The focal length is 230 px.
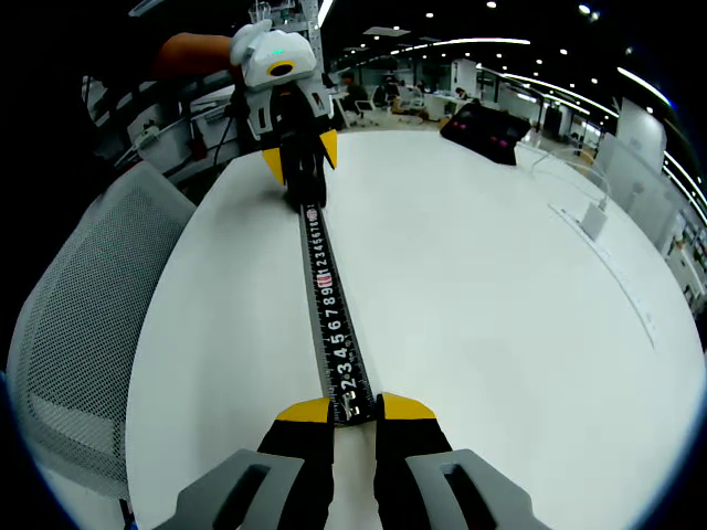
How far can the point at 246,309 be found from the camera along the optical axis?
0.174 m

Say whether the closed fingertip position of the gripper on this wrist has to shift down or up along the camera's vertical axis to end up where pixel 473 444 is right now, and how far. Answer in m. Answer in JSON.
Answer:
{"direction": "down", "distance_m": 0.035}

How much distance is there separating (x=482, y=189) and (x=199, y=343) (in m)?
0.390

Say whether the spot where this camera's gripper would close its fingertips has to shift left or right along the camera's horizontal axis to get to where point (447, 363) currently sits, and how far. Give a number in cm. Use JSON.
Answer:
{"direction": "right", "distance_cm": 5.6}

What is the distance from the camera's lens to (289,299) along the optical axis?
0.179 metres

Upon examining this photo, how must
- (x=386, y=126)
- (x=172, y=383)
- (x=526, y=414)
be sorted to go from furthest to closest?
(x=386, y=126) → (x=172, y=383) → (x=526, y=414)

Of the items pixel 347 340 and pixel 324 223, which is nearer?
pixel 347 340

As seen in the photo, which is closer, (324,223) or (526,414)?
(526,414)

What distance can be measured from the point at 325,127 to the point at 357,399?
26.6 cm

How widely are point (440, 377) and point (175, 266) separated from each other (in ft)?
0.965

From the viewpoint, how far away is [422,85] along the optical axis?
3.485 meters

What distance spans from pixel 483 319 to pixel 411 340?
0.060 m

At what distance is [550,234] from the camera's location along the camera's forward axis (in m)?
0.224

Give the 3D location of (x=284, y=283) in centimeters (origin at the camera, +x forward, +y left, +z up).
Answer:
(19.1, 6.0, -0.1)

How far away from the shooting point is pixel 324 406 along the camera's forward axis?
0.287ft

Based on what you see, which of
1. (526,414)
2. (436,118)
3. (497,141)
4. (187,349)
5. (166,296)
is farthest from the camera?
(436,118)

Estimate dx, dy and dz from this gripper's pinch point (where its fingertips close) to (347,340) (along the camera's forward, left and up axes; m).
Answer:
(0.018, 0.009, 0.025)

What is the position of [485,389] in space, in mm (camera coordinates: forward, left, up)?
(123, -84, -69)

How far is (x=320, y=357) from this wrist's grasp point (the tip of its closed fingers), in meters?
0.037

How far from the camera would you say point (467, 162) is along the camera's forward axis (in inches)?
14.36

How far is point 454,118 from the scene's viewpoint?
18.66 inches

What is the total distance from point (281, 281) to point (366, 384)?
4.54 inches

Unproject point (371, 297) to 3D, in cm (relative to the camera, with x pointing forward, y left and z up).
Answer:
(17.7, -1.2, -1.2)

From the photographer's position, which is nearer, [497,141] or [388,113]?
[497,141]

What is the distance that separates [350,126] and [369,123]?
337 mm

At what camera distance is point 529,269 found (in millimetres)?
187

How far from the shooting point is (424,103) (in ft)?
10.950
